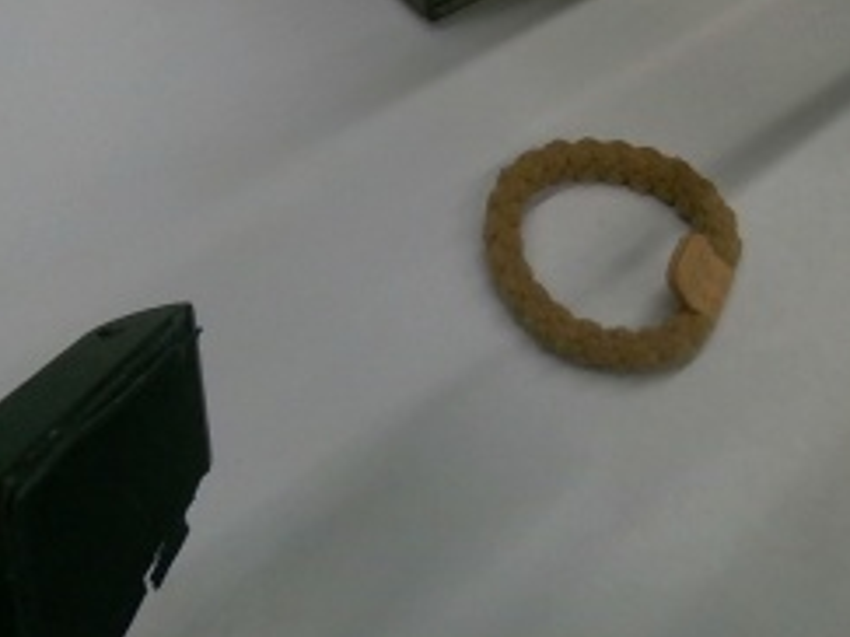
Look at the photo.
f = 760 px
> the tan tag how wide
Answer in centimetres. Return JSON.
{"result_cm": 1.4}
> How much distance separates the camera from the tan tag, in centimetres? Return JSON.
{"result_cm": 15.6}
